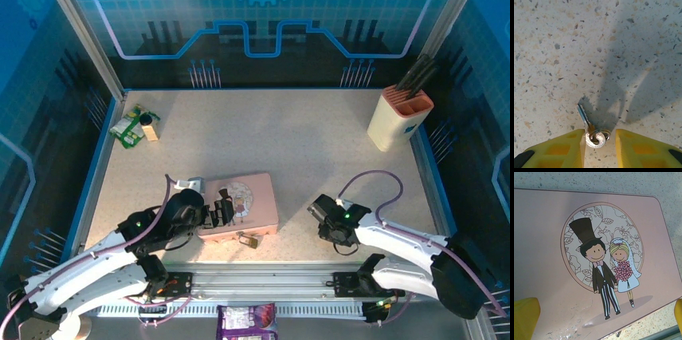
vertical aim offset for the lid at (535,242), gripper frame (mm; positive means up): +23
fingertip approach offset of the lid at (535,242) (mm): 58
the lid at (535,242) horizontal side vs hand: left
